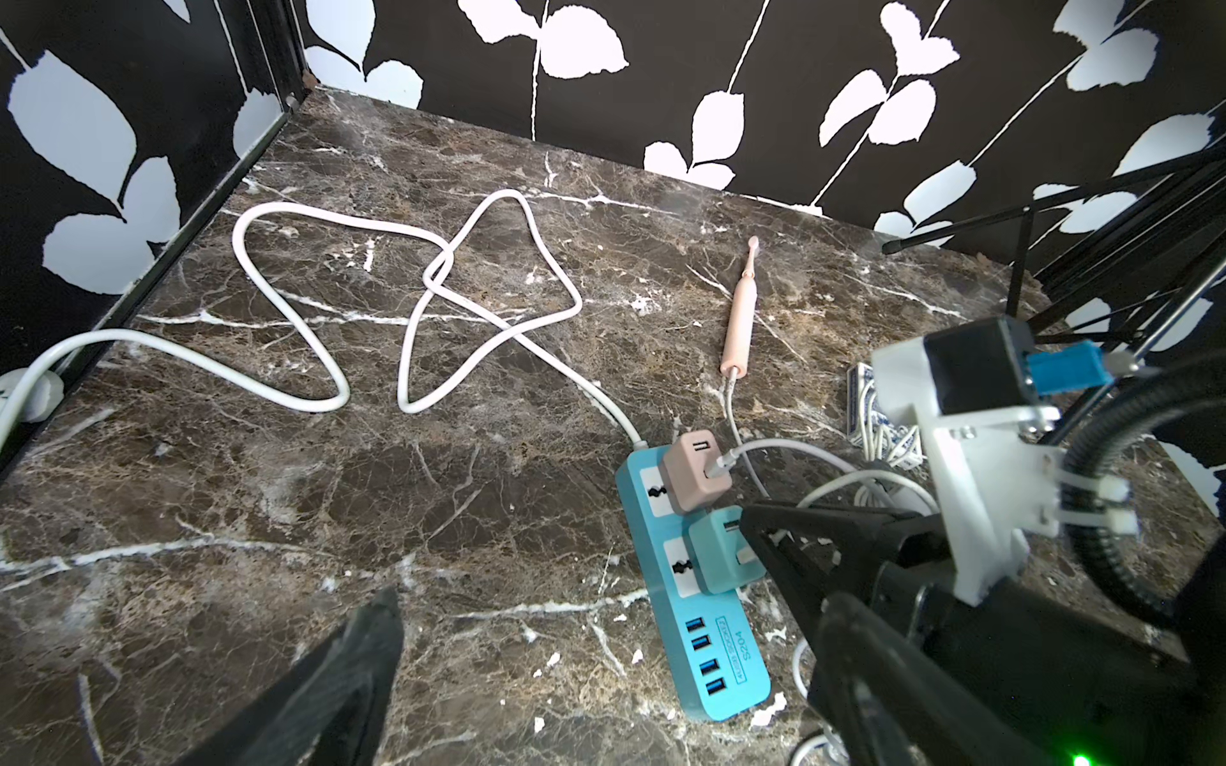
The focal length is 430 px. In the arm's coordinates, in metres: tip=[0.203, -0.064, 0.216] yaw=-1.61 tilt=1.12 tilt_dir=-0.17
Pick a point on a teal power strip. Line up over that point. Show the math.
Teal power strip: pixel (717, 666)
Spot straight below the gripper: (513, 672)
Offset right in the image: about 0.119 m
Offset up in the image: about 0.002 m
Image right, in the arm's axes = (cos(yaw), sin(yaw)) = (cos(-1.61), sin(-1.61)) = (-0.039, -0.999)
Image up, in the arm's axes = (-sin(yaw), cos(yaw)) = (0.999, -0.039)
Move = offset right * image right + offset up * image up = 0.119 * (-0.039, -0.999) + 0.002 * (0.999, -0.039) = (-0.003, -0.119) m
New position = tip + move = (0.203, -0.064) + (-0.003, -0.119) = (0.200, -0.183) m
Distance to move = sqrt((-0.003)^2 + (-0.119)^2) = 0.119 m
Lined up already (within 0.02 m)? 0.119 >= 0.02, so no
